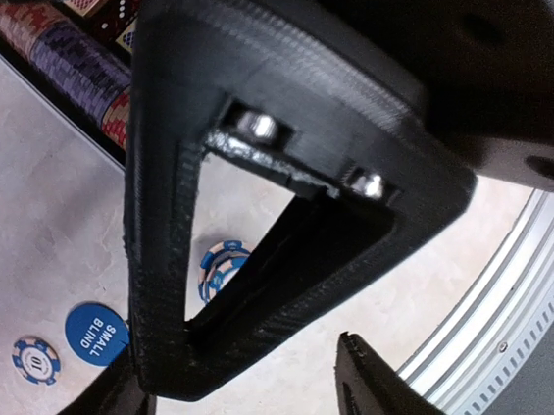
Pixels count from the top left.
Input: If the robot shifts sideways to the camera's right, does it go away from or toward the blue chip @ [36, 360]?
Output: away from
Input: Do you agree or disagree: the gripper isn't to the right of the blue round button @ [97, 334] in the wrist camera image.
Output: disagree
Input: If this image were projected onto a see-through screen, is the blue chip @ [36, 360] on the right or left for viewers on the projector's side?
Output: left
